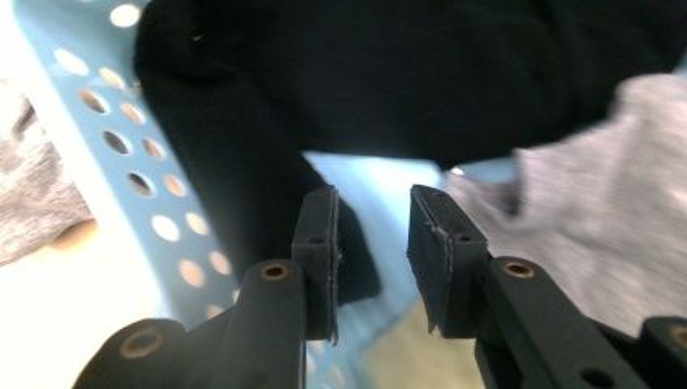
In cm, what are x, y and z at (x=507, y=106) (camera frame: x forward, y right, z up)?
(13.7, 6.5, 3.4)

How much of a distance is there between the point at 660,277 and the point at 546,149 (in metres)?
0.053

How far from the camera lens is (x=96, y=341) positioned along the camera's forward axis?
0.180 metres

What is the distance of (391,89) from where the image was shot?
152 millimetres

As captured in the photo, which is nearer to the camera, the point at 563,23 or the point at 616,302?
the point at 616,302

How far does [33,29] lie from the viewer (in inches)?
3.89

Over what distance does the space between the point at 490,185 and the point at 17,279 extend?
243mm

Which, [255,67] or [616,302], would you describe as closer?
[616,302]

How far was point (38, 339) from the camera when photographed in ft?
0.603

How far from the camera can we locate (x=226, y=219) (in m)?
0.126

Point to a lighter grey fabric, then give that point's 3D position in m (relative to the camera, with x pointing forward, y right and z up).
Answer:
(598, 226), at (0.114, 0.083, -0.010)

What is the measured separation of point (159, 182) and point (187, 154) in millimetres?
21

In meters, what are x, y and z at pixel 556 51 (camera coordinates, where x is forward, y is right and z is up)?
(0.131, 0.080, 0.054)

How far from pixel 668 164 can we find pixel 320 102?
123 millimetres

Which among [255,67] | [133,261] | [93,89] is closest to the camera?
[133,261]

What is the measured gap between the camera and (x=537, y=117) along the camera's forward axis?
0.135 meters

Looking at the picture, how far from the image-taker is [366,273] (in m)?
0.152

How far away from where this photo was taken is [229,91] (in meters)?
0.147
